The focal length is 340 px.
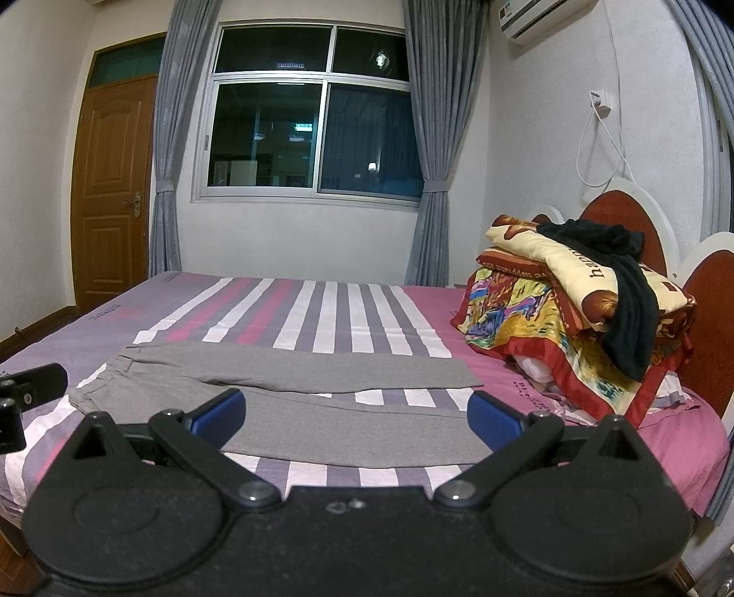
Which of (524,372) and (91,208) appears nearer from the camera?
(524,372)

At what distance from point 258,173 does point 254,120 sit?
1.322ft

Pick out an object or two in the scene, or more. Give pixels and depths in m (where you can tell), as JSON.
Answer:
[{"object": "black garment", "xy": [636, 318], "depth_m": 0.521}, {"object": "red headboard", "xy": [707, 303]}]

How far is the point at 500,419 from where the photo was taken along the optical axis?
105 mm

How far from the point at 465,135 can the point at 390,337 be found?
1.922 m

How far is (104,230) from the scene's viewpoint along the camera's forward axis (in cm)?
185.3

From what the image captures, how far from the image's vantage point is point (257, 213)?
6.958 feet

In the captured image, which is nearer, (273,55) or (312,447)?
(312,447)

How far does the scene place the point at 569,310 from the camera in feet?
2.202

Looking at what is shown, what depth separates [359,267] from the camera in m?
2.313

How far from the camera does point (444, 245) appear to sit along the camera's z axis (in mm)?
2276

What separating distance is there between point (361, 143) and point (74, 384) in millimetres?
2210

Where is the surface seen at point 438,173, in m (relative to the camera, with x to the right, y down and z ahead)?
(0.568, -0.948, 2.184)

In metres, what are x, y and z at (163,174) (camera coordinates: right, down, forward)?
(-1.283, -0.890, 1.831)

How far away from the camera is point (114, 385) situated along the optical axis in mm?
567

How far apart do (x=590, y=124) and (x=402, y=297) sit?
1246 mm

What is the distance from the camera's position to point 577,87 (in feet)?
3.706

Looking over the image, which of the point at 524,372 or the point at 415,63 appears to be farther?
the point at 415,63
